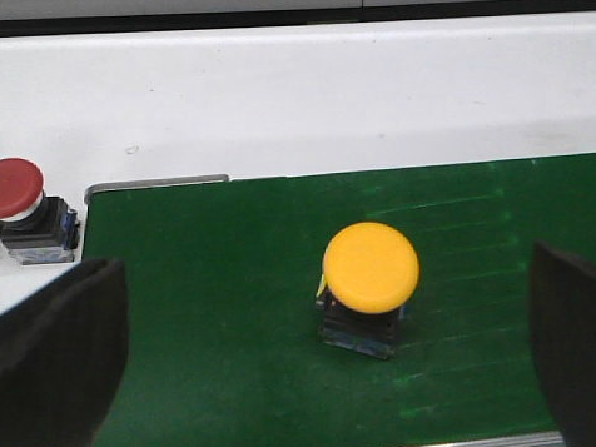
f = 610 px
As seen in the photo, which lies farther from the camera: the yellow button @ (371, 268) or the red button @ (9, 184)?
The red button
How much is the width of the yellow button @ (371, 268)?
4.0 centimeters
